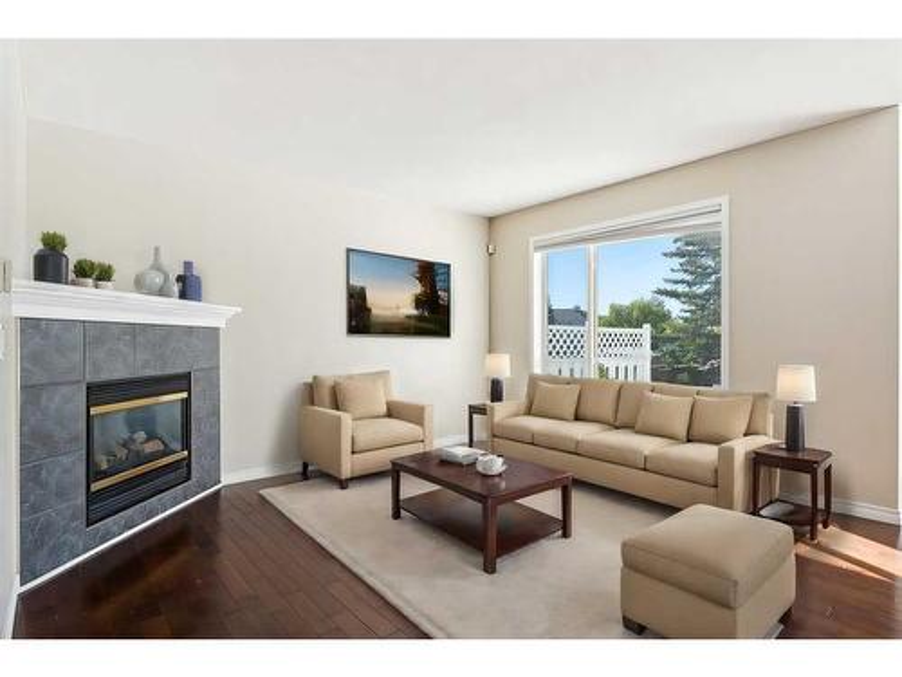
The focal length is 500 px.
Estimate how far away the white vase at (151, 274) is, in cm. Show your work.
Edge pixels: (159, 246), (142, 294)
True size ≈ 33.3 cm
Size in the image = sqrt((159 - 142)^2 + (294 - 246)^2) = 51 px
Depth = focal length * true size / size in the image = 500 * 33.3 / 51 = 326.5 cm
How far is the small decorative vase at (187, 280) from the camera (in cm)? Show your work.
Edge pixels: (189, 260), (189, 300)
True size ≈ 28.6 cm
Size in the image = 300 - 260 = 40 px
Depth = focal length * true size / size in the image = 500 * 28.6 / 40 = 357.5 cm
